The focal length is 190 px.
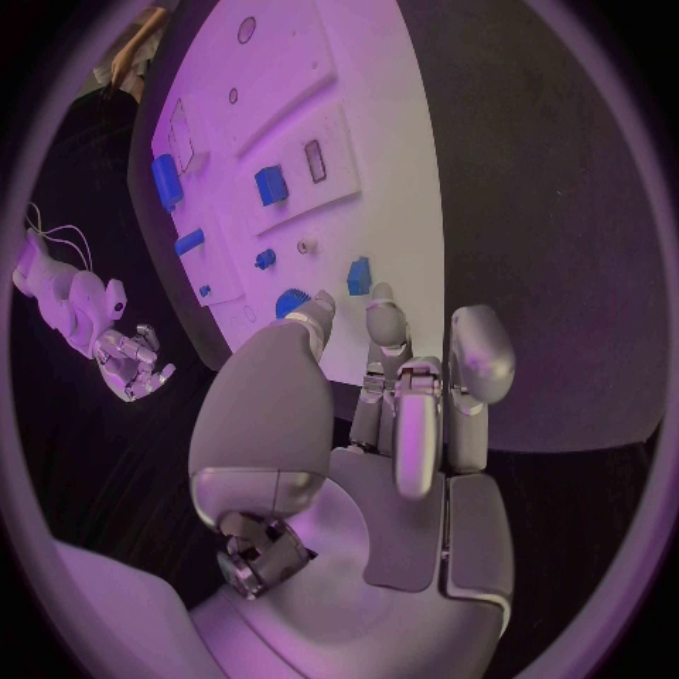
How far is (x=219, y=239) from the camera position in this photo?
0.202 m

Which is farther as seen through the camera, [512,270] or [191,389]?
[191,389]

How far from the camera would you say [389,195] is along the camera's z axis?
0.376ft

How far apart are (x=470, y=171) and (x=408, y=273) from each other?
7.3 cm

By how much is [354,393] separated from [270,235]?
0.185 m

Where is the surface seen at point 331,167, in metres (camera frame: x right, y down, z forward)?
(-0.007, -0.094, 0.113)

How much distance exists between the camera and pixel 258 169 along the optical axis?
0.134 m

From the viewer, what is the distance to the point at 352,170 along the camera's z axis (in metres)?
0.110

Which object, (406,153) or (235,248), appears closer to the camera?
(406,153)

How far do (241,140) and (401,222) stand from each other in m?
0.149

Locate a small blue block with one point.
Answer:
[361,273]

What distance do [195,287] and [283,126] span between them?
28.9 cm

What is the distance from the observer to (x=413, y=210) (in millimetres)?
113

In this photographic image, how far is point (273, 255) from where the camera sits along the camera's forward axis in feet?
0.609

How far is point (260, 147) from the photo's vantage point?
12.7cm

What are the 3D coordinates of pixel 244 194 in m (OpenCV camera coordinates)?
(-0.096, -0.114, 0.156)

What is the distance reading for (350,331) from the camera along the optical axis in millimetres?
197
